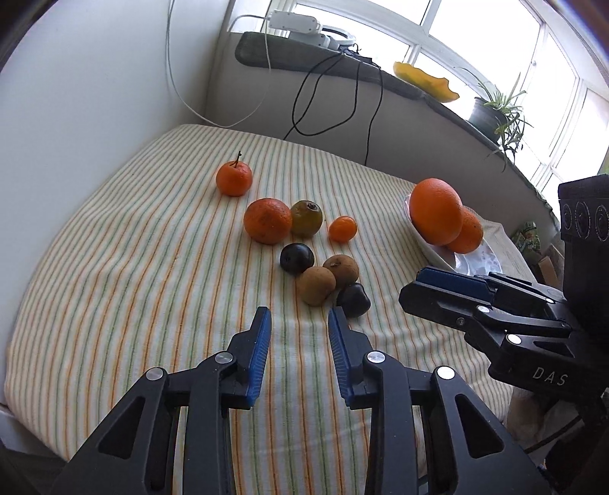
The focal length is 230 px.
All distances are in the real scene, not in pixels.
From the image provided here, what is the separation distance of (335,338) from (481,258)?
30.3 centimetres

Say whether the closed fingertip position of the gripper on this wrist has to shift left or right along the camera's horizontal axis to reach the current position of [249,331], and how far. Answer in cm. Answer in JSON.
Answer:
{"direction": "left", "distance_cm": 2.1}

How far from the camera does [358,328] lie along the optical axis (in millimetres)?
157

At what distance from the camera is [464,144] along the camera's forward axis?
1.538 ft

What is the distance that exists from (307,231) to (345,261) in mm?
51

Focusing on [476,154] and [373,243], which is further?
[476,154]

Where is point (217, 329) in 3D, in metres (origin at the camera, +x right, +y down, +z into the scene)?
(-0.050, 0.046, 0.130)

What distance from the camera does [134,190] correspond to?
0.190 m

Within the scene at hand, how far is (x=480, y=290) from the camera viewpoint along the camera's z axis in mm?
118

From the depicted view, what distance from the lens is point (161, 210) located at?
183 mm

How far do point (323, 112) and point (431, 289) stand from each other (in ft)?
1.495

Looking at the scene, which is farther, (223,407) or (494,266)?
(494,266)

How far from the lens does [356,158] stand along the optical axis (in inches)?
20.63

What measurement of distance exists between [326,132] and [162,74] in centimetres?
35.9

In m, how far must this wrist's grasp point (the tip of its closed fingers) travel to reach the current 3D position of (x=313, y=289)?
0.030

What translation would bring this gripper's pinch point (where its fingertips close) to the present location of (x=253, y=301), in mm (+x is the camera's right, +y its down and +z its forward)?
(-31, -2, 22)

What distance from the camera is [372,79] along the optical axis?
1.249 feet

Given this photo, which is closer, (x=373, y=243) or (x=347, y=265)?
(x=347, y=265)

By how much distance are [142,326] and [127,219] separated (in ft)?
0.343

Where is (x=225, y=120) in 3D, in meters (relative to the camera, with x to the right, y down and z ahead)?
(-0.169, -0.303, 0.452)

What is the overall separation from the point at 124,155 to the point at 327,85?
0.401 m

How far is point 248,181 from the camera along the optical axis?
0.225 m

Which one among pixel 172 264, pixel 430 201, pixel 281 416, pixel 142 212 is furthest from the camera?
pixel 430 201

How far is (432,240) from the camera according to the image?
22.1 cm

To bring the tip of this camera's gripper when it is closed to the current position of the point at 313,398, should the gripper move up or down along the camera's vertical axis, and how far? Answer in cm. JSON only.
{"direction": "down", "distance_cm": 4.9}

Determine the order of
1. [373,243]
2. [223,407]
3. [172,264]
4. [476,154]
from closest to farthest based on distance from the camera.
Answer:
[223,407] < [172,264] < [373,243] < [476,154]

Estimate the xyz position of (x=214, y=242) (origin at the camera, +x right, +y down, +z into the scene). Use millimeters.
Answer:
(-68, -8, 176)
